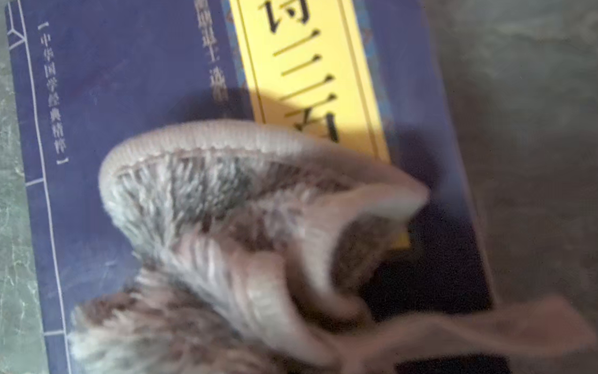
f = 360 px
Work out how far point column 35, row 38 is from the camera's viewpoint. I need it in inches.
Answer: 4.6 inches
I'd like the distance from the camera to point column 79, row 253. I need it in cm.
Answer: 10.9 centimeters
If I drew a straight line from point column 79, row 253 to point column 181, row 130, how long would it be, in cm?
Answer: 6.5 centimeters
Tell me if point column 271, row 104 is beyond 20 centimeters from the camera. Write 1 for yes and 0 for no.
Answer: 0
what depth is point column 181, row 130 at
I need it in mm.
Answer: 79 millimeters
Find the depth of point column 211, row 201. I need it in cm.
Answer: 7.8 centimeters
